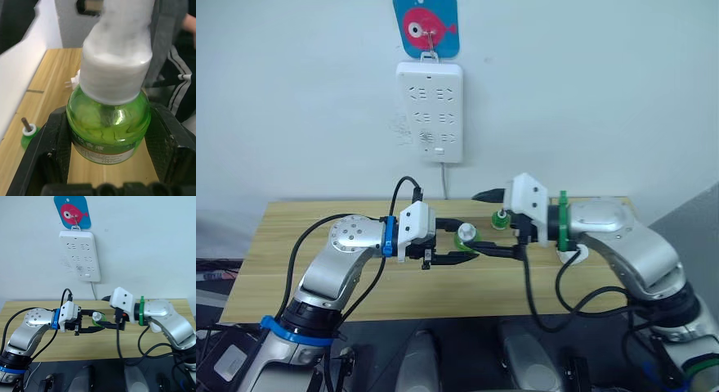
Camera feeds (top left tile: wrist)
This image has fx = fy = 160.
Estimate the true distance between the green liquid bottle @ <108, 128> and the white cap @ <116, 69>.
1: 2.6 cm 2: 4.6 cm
1
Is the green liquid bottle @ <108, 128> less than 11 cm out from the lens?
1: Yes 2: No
1
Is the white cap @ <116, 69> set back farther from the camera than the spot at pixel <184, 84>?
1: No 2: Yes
1
